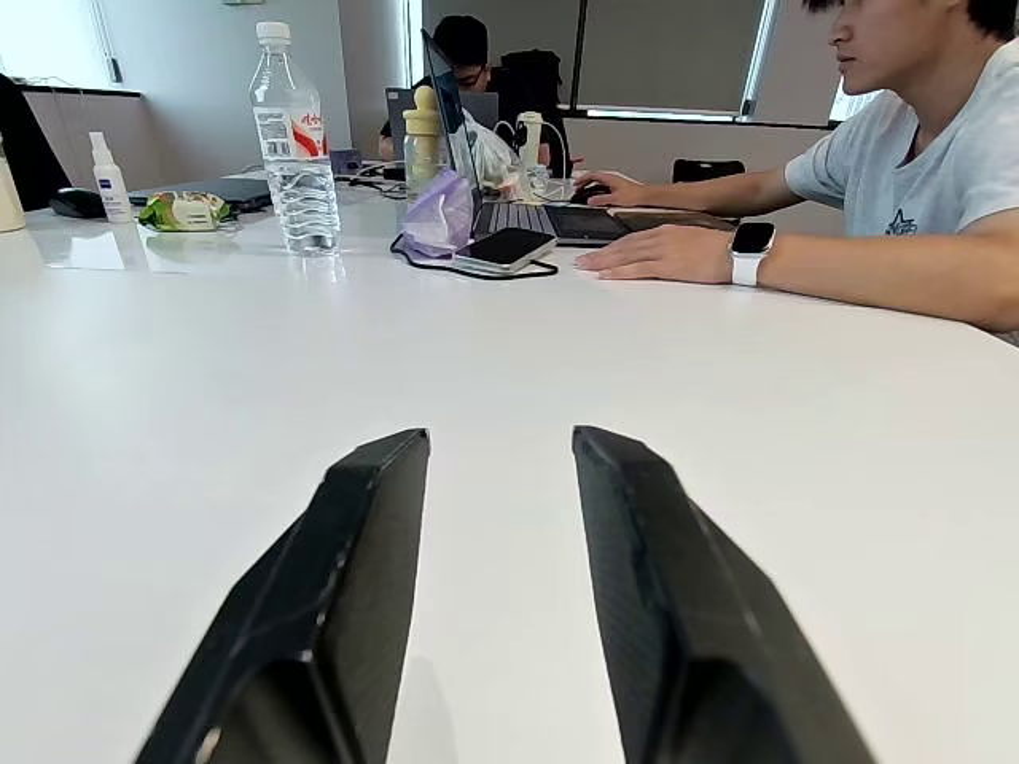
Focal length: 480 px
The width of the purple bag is 7.7 centimeters.
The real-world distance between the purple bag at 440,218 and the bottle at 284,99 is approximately 19.6 centimeters.
